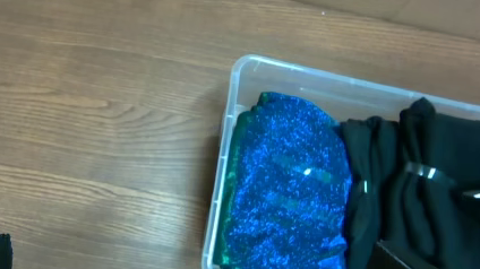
> Please report the left/right offset of the black garment at pixel (413,210) from the gripper. Give it in millimeters. Answer in JSON. Count right as positive.
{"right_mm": 257}
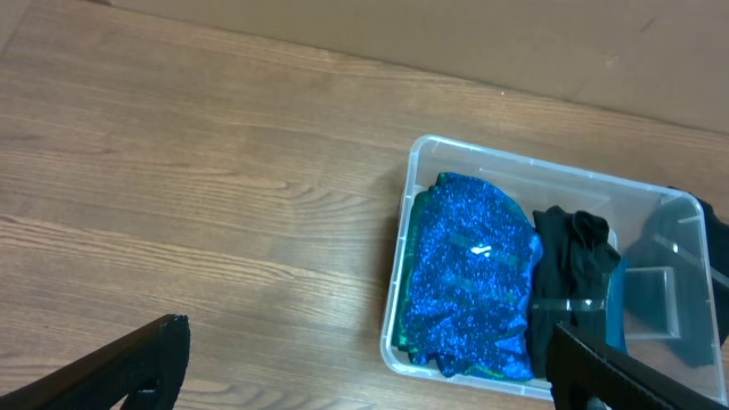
> Please report the left/right offset of the black garment at pixel (581,260) from the gripper. Give it in millimeters. Answer in JSON. Positive means right.
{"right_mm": 254}
